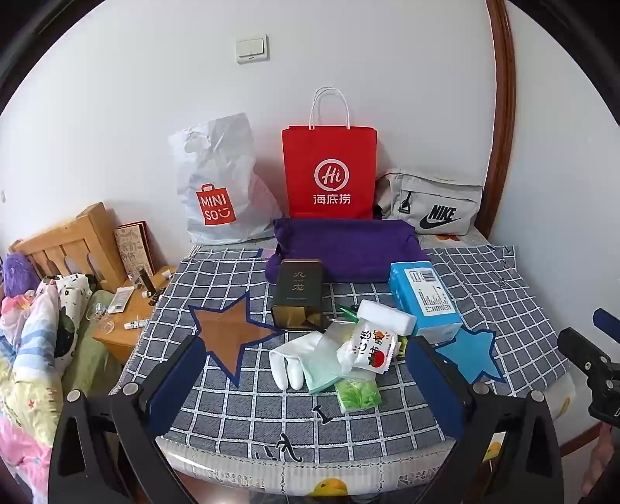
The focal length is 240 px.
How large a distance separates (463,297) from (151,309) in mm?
875

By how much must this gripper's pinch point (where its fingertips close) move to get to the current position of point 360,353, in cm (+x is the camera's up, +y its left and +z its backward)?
(-7.1, -6.8, -15.3)

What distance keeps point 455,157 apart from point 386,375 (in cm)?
71.6

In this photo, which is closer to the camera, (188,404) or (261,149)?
(188,404)

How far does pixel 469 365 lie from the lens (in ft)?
1.005

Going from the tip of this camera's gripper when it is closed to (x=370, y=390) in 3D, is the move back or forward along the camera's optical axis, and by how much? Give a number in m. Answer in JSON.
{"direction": "forward", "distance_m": 0.153}

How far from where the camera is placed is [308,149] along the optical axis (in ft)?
1.686

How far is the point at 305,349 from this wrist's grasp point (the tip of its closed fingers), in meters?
0.226

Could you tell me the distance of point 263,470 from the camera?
8.56 inches

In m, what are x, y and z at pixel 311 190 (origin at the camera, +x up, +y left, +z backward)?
(0.200, -0.013, -0.581)

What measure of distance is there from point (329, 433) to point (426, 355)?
0.247 m

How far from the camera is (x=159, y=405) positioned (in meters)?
0.064

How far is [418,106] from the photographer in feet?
1.721

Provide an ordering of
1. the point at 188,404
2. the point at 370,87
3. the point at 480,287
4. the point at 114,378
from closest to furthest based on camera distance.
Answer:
the point at 188,404 < the point at 480,287 < the point at 370,87 < the point at 114,378

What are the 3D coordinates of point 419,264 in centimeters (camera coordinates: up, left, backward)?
(1.0, -22.2, -43.0)

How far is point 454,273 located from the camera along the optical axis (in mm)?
482

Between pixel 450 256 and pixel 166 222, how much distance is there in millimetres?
914

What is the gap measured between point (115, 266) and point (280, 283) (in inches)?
30.95

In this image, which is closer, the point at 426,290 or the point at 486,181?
the point at 426,290

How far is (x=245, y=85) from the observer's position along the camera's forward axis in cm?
49.1

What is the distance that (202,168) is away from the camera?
1.467 ft

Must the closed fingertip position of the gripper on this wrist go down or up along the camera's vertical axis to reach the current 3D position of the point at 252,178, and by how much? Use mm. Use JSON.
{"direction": "up", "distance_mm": 240}

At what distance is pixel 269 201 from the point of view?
578 millimetres

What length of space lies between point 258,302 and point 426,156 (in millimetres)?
654

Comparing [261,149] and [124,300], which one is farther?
[124,300]

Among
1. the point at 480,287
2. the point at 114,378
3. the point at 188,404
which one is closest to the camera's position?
the point at 188,404

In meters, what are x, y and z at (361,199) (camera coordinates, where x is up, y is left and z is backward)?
(0.183, -0.144, -0.593)
